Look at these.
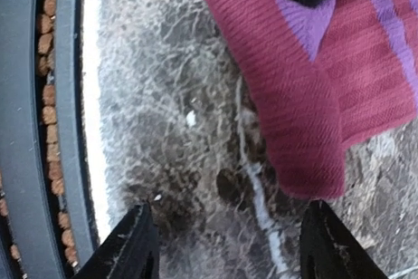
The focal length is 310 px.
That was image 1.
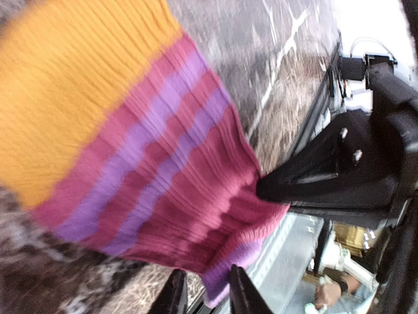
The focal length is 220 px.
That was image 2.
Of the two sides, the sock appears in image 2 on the left.
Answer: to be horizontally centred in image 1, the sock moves left.
